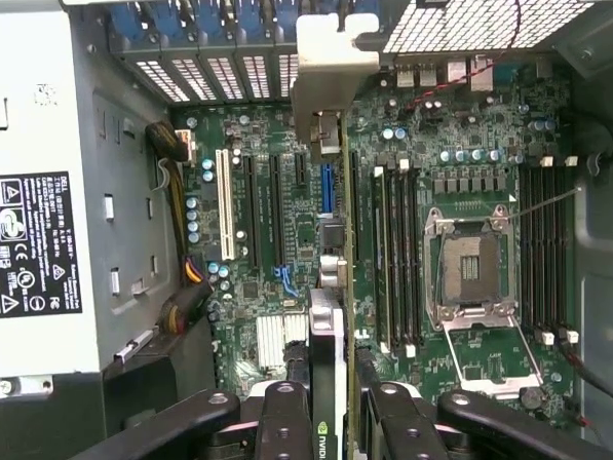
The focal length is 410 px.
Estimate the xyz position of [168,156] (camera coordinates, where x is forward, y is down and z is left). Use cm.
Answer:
(28.0, -5.1, 9.5)

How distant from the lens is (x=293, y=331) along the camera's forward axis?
33.0 centimetres

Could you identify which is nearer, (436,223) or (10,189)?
(10,189)

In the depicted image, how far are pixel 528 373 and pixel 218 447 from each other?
1.104 feet

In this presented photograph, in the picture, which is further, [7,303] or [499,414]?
[7,303]

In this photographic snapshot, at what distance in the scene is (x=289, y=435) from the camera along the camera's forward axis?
0.082 m

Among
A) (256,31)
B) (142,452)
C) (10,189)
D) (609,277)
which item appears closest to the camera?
(142,452)

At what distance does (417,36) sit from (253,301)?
22.9cm

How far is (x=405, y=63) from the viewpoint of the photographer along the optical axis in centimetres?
30.9

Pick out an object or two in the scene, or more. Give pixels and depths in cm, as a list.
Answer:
- gpu (327, 336): 13.1 cm
- motherboard (256, 253): 32.6 cm
- memory modules (397, 253): 33.2 cm

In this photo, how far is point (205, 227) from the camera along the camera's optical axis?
32.6 centimetres

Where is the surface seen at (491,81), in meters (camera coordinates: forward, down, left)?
(0.303, -0.111, -0.139)

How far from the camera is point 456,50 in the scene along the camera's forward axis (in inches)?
11.53

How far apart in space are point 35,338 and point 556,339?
363 millimetres

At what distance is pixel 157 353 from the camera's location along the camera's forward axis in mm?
217

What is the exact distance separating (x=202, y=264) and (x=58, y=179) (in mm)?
154

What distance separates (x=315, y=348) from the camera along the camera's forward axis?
0.130 meters

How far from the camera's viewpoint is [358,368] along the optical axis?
0.129 meters
